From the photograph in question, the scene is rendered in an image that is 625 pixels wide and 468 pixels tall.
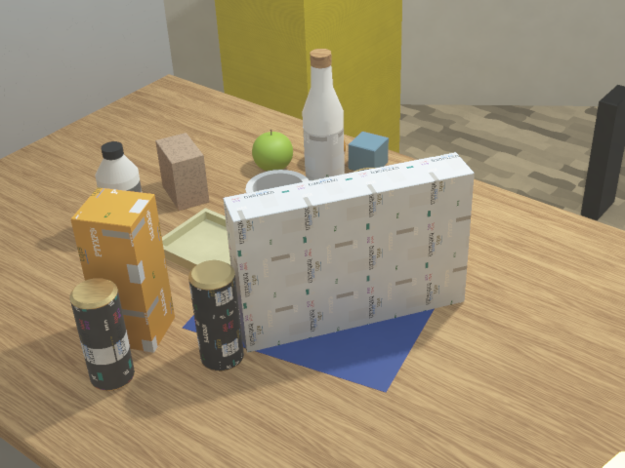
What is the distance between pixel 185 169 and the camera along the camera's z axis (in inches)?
52.85

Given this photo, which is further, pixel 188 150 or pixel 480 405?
pixel 188 150

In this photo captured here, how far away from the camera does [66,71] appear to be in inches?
62.06

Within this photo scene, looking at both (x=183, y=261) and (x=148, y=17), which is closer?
(x=183, y=261)

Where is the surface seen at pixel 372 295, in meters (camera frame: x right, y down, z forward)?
(0.074, 0.077, 1.122)

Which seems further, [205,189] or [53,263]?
[205,189]

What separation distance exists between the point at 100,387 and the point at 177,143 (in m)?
0.448

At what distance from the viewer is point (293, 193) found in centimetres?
104.0

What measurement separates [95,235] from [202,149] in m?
0.522

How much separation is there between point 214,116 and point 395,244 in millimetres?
644

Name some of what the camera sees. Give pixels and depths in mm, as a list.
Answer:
- can [103, 333]: 1013 mm

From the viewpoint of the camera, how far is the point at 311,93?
1302 mm

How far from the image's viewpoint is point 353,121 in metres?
2.623

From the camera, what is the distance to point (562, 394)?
3.399 feet

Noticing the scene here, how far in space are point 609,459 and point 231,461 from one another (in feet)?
1.306

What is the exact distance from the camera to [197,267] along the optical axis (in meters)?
1.037

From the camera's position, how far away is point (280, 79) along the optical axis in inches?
95.98

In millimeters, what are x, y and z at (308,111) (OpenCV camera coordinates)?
(-6, -177, 1310)
